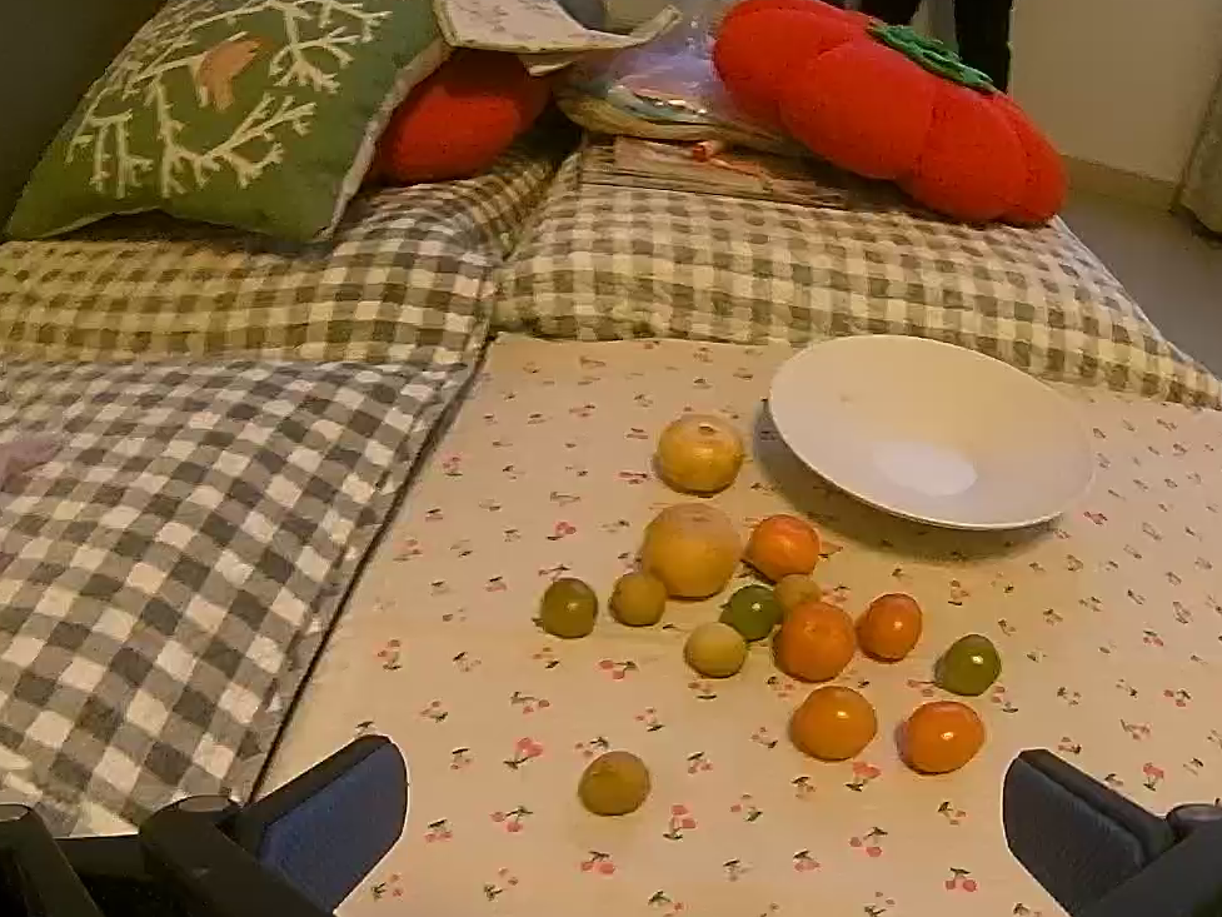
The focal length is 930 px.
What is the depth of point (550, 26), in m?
0.753
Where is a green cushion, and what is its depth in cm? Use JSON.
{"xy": [232, 95], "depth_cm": 58.9}
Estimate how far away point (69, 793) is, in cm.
28.3
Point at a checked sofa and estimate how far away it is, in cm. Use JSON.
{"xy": [106, 533], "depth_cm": 38.4}
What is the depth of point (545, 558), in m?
0.510
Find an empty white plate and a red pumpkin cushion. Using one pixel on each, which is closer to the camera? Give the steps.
Empty white plate: pixel (1033, 445), depth ~ 59.1 cm
Red pumpkin cushion: pixel (883, 108), depth ~ 72.7 cm
Depths: 59.1 < 72.7
Closer: empty white plate
